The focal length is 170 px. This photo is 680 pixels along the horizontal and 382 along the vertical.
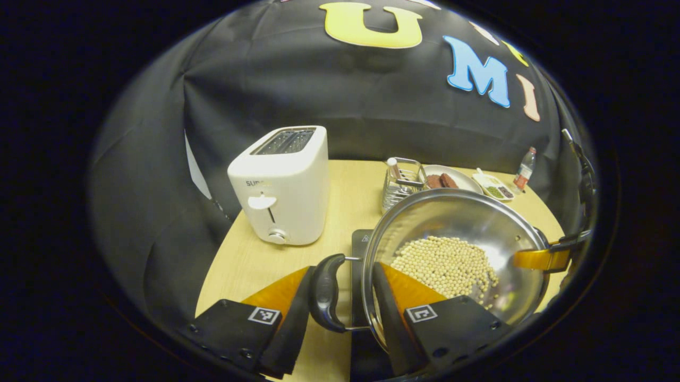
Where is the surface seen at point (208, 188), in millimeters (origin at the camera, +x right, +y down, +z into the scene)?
(-622, -30, 625)

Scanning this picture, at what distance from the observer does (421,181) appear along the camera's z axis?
1.015 ft

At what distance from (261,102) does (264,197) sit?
41.3 cm

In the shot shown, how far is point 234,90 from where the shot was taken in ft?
1.19

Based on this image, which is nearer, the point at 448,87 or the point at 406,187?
the point at 406,187

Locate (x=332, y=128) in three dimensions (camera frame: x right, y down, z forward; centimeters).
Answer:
(-2.2, -23.3, 49.0)

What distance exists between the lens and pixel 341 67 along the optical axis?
1.145ft

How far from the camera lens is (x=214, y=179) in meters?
0.59

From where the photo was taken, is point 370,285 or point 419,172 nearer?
point 370,285

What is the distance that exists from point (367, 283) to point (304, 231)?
0.551ft

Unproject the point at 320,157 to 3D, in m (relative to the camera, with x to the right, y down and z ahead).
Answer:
(-0.031, -0.066, 0.260)

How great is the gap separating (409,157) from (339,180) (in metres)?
0.28

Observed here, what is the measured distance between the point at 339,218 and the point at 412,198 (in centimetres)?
18.2

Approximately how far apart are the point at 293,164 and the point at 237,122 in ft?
1.47

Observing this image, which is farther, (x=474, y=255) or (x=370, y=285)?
(x=474, y=255)

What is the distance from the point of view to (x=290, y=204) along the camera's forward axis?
0.22 meters

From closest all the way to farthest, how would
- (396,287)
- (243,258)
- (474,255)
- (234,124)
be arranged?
1. (396,287)
2. (474,255)
3. (243,258)
4. (234,124)

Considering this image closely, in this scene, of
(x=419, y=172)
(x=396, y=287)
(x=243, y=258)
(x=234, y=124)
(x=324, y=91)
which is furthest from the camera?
(x=234, y=124)

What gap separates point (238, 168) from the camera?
0.19 m

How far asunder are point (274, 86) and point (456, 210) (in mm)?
566

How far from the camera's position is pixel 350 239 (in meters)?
0.31

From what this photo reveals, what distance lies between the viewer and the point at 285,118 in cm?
46.0

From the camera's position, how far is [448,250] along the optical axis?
19.4cm
